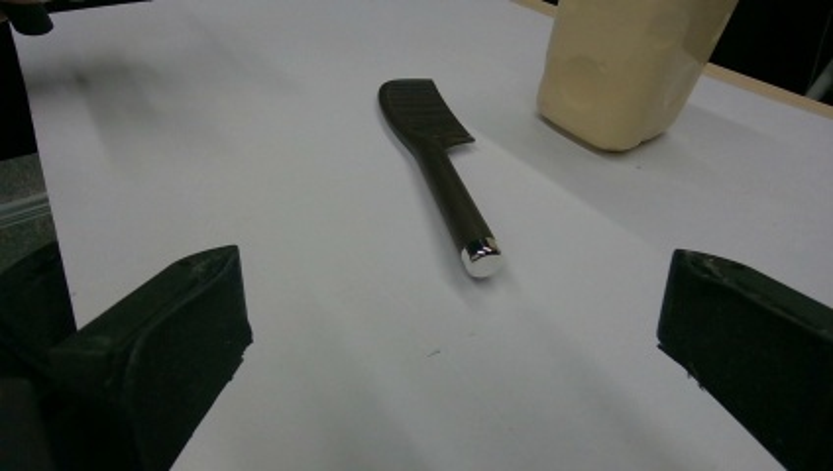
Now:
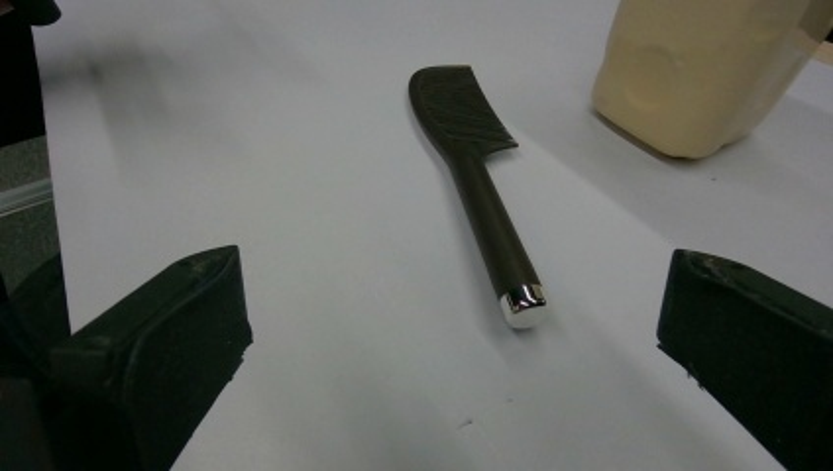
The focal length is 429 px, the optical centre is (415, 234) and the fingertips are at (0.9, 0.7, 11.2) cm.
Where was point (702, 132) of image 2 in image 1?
[625, 126]
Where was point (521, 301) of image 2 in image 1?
[478, 250]
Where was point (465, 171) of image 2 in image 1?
[429, 158]
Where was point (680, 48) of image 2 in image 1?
[602, 56]
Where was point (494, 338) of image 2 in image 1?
[456, 287]
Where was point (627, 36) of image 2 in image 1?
[561, 49]
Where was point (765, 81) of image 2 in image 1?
[667, 83]
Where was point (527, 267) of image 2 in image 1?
[482, 225]
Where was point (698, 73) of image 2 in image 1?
[617, 76]
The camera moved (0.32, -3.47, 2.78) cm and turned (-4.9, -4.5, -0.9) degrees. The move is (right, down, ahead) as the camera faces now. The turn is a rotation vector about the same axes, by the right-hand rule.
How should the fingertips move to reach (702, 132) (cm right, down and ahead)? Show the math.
Match in image 1: (625, 126)
Lens distortion: small
Corrected for the turn = (625, 126) rotated by (4.9, 4.5, 0.9) degrees = (677, 84)
Parallax in y = 84 − 132 = -48 px
Pixels from centre = 84 − 234 = -150 px
Depth = (focal length × move down − pixels from centre × move ahead) / parallax = (429 × (-3.47) − (-150) × 2.78) / (-48) = (-1488.63 − (-417)) / (-48) = -1071.63 / (-48) = 22.3 cm
Right of the camera ≈ 15.1 cm
Down from the camera ≈ -5.4 cm
From the fingertips = (right, down, depth) − fingertips = (15.1, -5.4, 22.3) − (0.9, 0.7, 11.2) = (14.2, -6.1, 11.1) cm
Between the fingers? no
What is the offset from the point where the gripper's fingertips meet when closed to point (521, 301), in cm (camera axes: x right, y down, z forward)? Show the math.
Match in image 1: (478, 250)
Lens distortion: small
Corrected for the turn = (478, 250) rotated by (4.9, 4.5, 0.9) degrees = (513, 215)
Parallax in y = 215 − 301 = -86 px
Pixels from centre = 215 − 234 = -19 px
Depth = (focal length × move down − pixels from centre × move ahead) / parallax = (429 × (-3.47) − (-19) × 2.78) / (-86) = (-1488.63 − (-52.82)) / (-86) = -1435.81 / (-86) = 16.7 cm
Right of the camera = (x − centre x) × depth / focal length = (521 − 415) × 16.7 / 429 = 4.1 cm
Down from the camera = (y − centre y) × depth / focal length = (301 − 234) × 16.7 / 429 = 2.6 cm
From the fingertips = (right, down, depth) − fingertips = (4.1, 2.6, 16.7) − (0.9, 0.7, 11.2) = (3.2, 1.9, 5.5) cm
Between the fingers? no
